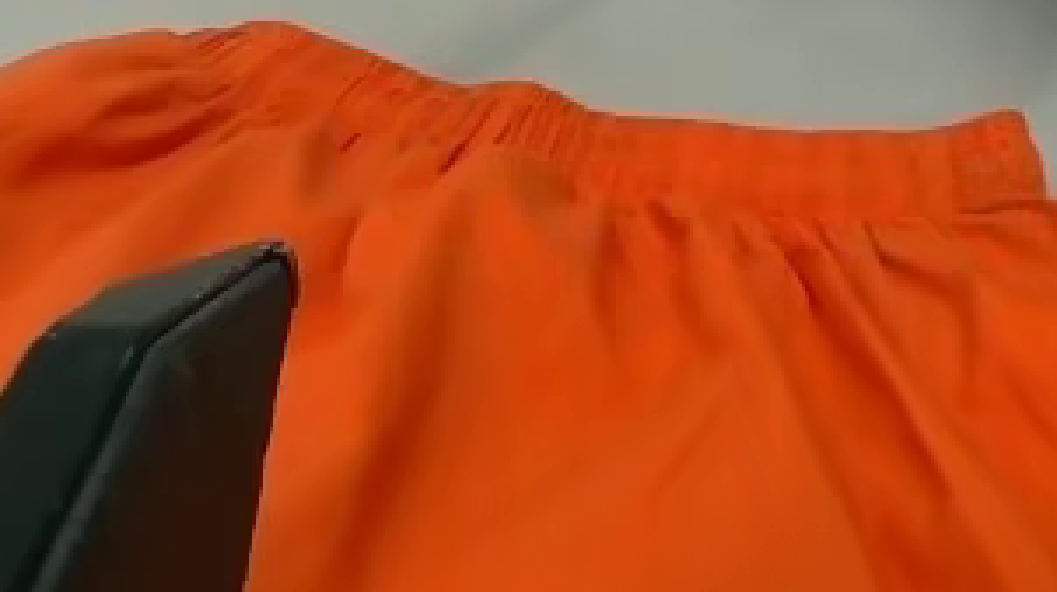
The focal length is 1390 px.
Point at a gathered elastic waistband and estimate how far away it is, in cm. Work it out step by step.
Location: (292, 75)
Opposite edges: (230, 83), (1039, 181)
Size in the image = √((1039 − 230)² + (181 − 83)²) = 815 px
True size ≈ 20.4 cm
Distance from the camera = focal length × true size / size in the image = 1390 × 20.4 / 815 = 34.8 cm
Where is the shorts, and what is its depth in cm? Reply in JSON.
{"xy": [768, 586], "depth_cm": 23.2}
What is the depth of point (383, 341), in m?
0.268
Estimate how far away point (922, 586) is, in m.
0.239
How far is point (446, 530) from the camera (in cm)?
24.1
